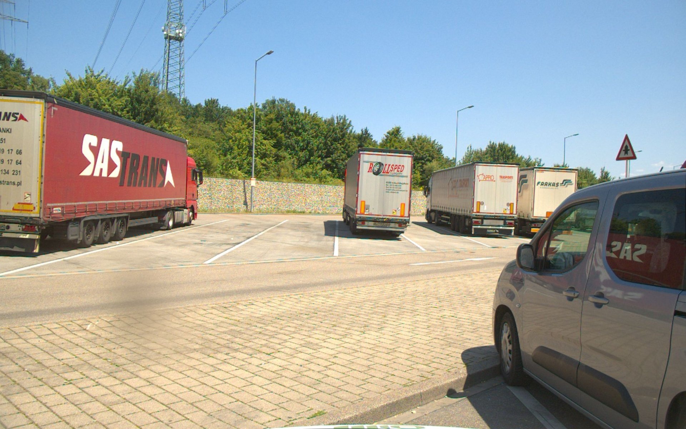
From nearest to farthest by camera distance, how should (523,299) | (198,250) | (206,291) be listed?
(523,299)
(206,291)
(198,250)

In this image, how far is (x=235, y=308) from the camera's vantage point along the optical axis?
25.3ft

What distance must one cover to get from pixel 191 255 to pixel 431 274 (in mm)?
7532

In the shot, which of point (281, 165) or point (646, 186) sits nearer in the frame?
point (646, 186)

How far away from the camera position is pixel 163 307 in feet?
27.1

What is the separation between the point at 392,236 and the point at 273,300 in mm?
20944

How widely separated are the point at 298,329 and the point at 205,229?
21.5 metres

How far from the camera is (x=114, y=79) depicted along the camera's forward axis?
1743 inches

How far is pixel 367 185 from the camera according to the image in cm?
2659

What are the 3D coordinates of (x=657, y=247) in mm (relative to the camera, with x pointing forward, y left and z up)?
(3302, -1767, -201)

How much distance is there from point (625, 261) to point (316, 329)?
4.01 metres

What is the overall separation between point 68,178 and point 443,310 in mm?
12112

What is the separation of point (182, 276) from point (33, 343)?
692cm

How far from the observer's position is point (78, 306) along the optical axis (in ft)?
27.6

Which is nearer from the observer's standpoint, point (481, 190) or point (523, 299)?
point (523, 299)

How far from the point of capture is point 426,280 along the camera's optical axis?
36.7 ft

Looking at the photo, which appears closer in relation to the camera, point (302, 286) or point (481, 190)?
point (302, 286)

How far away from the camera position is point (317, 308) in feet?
26.2

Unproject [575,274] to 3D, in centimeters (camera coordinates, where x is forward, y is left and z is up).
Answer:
(405, -160, -43)

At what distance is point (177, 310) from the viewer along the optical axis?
7.38 meters

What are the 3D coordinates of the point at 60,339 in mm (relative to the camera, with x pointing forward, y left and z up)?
(5861, 2929, -1245)

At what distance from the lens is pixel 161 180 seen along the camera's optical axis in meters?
24.1

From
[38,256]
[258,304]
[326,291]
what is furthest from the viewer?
[38,256]
